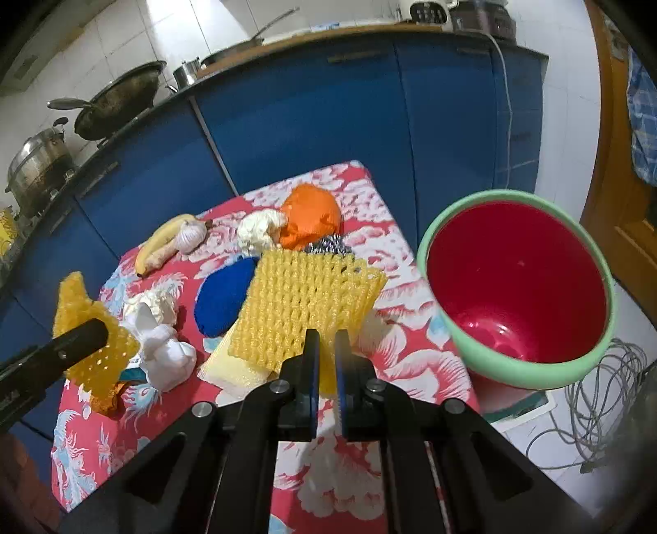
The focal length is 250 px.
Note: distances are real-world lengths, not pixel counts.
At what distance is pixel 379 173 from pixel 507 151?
57.7 centimetres

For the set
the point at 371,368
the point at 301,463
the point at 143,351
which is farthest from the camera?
the point at 143,351

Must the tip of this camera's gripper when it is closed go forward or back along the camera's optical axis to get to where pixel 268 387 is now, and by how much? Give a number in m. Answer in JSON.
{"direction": "back", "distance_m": 0.053}

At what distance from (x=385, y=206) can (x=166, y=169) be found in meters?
0.471

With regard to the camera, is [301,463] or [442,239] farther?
[442,239]

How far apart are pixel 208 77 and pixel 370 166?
17.39 inches

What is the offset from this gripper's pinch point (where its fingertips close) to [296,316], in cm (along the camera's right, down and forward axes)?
(-1.8, -1.2, 0.8)

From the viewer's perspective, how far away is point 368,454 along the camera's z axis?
120 mm

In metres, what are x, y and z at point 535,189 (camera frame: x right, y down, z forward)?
(1.022, -0.406, 0.867)

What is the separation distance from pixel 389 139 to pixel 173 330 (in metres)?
0.613

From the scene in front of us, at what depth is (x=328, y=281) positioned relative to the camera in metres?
0.141

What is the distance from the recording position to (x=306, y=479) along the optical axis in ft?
0.380

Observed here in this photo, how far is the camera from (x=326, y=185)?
1.193 feet

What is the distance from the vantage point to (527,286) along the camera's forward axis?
30.3 cm

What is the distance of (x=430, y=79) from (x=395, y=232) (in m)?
0.546

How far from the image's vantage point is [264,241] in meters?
0.245

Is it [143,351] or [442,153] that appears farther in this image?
[442,153]

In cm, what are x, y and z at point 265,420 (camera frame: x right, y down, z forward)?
(-1.7, 4.2, 6.1)

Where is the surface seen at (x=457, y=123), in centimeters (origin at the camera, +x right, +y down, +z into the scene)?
(38.3, -43.6, 57.1)

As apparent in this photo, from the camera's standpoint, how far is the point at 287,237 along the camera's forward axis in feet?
0.838

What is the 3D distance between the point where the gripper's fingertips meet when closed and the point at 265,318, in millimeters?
41

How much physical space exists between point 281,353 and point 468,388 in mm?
118

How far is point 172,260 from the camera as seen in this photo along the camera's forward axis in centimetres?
34.7

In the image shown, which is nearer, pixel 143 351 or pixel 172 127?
pixel 143 351

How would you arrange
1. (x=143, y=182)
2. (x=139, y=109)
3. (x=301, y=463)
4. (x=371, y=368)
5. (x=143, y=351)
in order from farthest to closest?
1. (x=139, y=109)
2. (x=143, y=182)
3. (x=143, y=351)
4. (x=301, y=463)
5. (x=371, y=368)

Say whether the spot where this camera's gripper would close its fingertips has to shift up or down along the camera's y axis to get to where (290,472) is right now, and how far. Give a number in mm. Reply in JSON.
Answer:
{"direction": "down", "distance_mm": 89}

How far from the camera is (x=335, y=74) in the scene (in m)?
0.422
